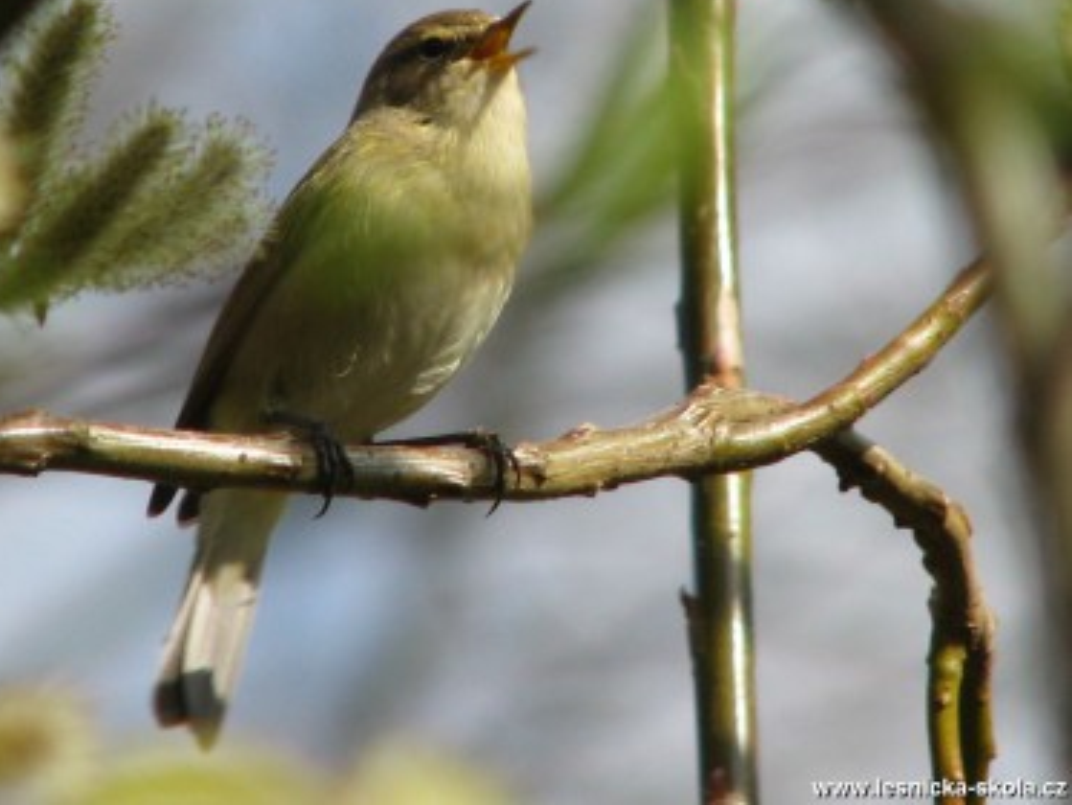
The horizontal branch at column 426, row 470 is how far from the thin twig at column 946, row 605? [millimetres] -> Close to 77 mm.
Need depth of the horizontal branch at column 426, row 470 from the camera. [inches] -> Looks like 16 in.
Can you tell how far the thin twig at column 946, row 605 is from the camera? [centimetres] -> Its depth is about 39 cm.
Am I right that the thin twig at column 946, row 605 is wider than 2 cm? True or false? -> false
